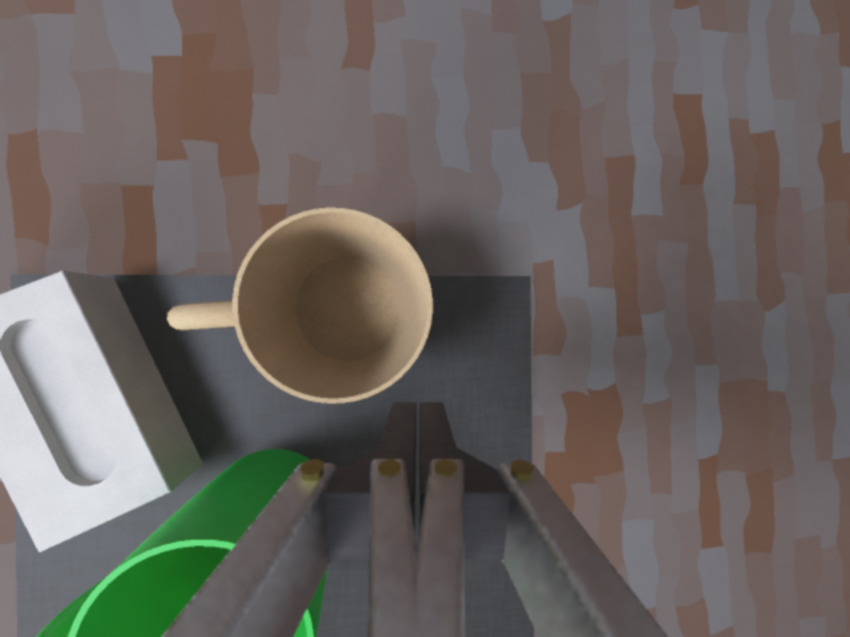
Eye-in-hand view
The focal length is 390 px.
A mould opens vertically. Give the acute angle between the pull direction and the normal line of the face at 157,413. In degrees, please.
approx. 90°
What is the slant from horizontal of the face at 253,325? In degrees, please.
approx. 86°
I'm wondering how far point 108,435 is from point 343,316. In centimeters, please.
approx. 11.4 centimetres
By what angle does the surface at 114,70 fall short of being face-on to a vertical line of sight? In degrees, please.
approx. 0°
